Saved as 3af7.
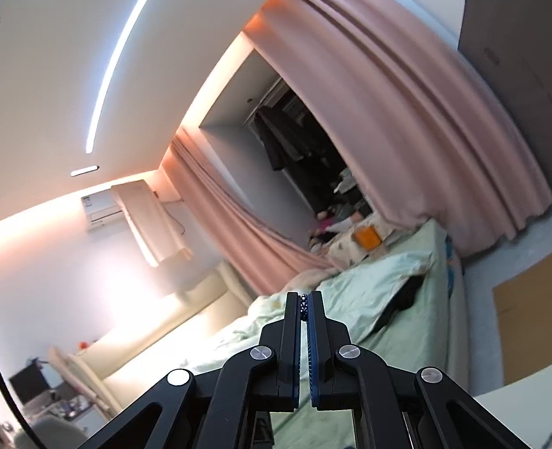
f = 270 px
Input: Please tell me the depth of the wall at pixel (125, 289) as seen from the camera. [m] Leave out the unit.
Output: 2.00
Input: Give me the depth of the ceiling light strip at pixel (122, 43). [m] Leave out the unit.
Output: 1.20
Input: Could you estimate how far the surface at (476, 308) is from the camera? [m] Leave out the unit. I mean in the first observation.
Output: 1.02
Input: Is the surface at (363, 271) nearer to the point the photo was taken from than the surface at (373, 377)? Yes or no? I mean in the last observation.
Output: No
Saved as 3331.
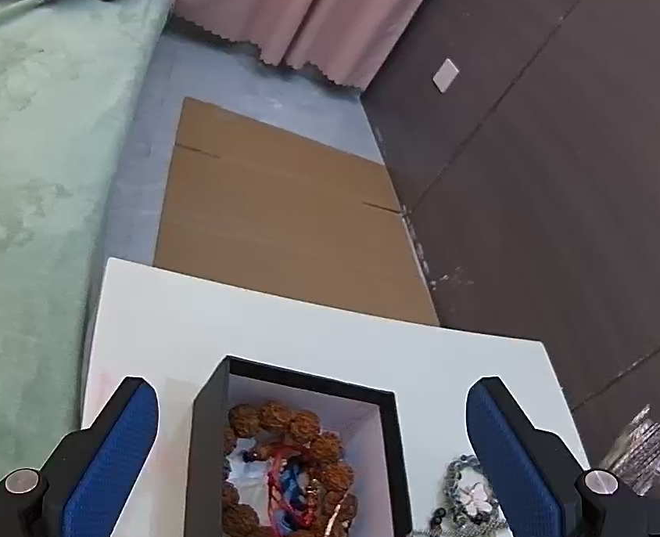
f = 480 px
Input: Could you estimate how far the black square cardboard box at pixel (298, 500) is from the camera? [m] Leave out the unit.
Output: 0.24
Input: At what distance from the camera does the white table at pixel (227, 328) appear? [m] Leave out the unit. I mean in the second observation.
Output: 0.32
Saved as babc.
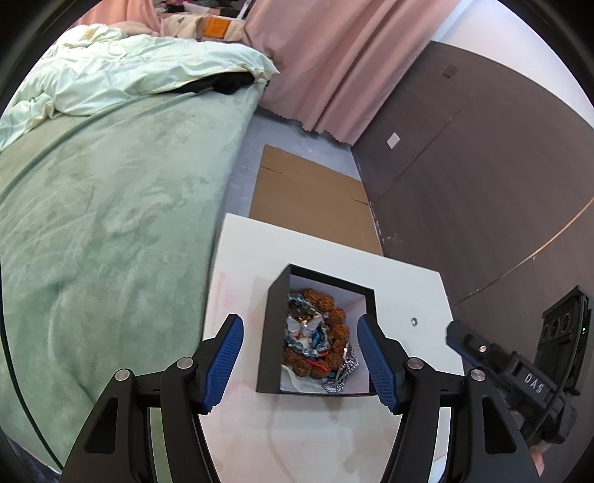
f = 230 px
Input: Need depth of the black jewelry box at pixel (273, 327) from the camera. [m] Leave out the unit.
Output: 0.20
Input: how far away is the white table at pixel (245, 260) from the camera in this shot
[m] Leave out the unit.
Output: 0.26
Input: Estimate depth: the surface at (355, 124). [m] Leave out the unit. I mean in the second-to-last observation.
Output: 1.65
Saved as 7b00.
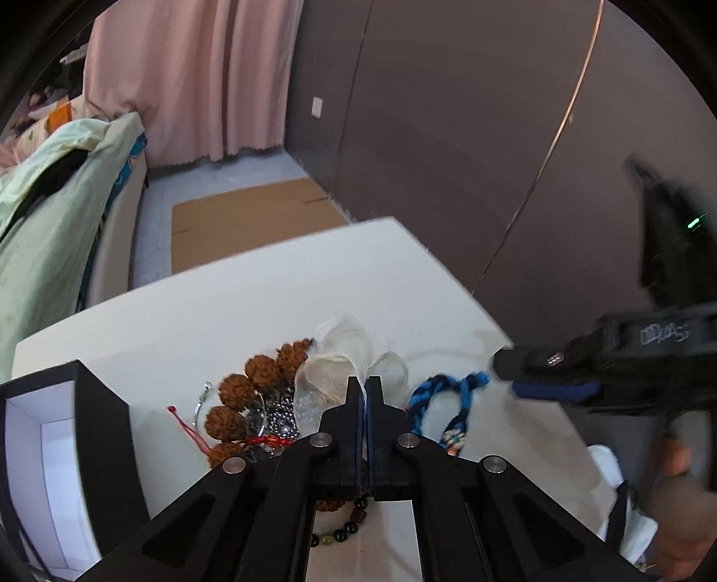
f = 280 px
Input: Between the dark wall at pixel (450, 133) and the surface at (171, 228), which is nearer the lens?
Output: dark wall at pixel (450, 133)
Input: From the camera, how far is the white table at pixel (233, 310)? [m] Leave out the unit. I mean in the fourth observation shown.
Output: 0.19
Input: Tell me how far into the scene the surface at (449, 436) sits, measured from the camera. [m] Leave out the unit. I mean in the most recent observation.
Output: 0.14
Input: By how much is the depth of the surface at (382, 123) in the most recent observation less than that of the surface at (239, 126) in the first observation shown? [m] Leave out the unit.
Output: 2.16
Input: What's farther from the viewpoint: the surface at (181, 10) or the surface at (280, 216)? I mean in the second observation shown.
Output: surface at (181, 10)
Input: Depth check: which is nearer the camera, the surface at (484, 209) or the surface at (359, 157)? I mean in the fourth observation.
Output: surface at (484, 209)
